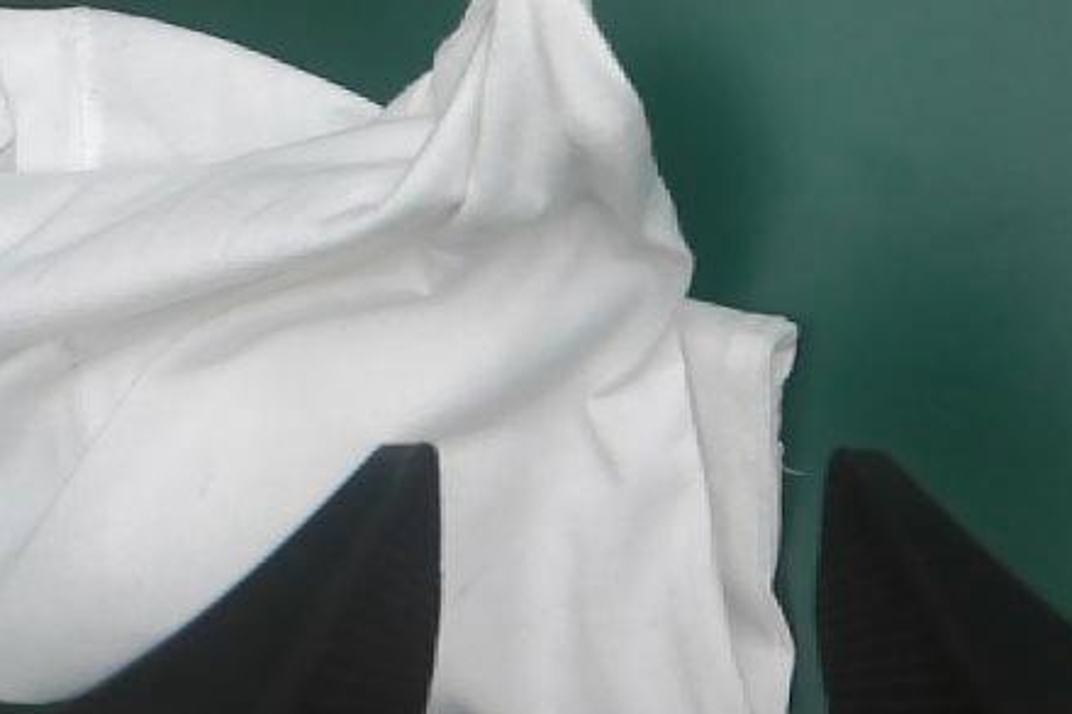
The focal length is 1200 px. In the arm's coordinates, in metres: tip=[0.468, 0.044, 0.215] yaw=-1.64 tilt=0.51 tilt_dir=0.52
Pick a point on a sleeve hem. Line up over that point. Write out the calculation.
Sleeve hem: at (766, 422)
Spot straight below the gripper: (808, 409)
Offset right in the picture ≈ -0.008 m
Offset up in the picture ≈ -0.003 m
Picture right, in the arm's axes = (cos(yaw), sin(yaw)) = (cos(-1.64), sin(-1.64)) = (-0.069, -0.998)
Picture up, in the arm's axes = (-sin(yaw), cos(yaw)) = (0.998, -0.069)
Move = offset right * picture right + offset up * picture up = -0.008 * (-0.069, -0.998) + (-0.003) * (0.998, -0.069) = (-0.002, 0.008) m
New position = tip + move = (0.468, 0.044) + (-0.002, 0.008) = (0.466, 0.052) m
Length of the move = sqrt((-0.002)^2 + 0.008^2) = 0.008 m
Already lined up (within 0.02 m)? 0.008 < 0.02, so yes
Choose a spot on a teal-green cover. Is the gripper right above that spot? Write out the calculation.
Teal-green cover: at (1058, 54)
Spot straight below the gripper: (808, 409)
Offset right in the picture ≈ 0.048 m
Offset up in the picture ≈ 0.072 m
Picture right, in the arm's axes = (cos(yaw), sin(yaw)) = (cos(-1.64), sin(-1.64)) = (-0.069, -0.998)
Picture up, in the arm's axes = (-sin(yaw), cos(yaw)) = (0.998, -0.069)
Move = offset right * picture right + offset up * picture up = 0.048 * (-0.069, -0.998) + 0.072 * (0.998, -0.069) = (0.069, -0.053) m
New position = tip + move = (0.468, 0.044) + (0.069, -0.053) = (0.537, -0.009) m
Length of the move = sqrt(0.069^2 + (-0.053)^2) = 0.087 m
Lined up (within 0.02 m)? 0.087 >= 0.02, so no
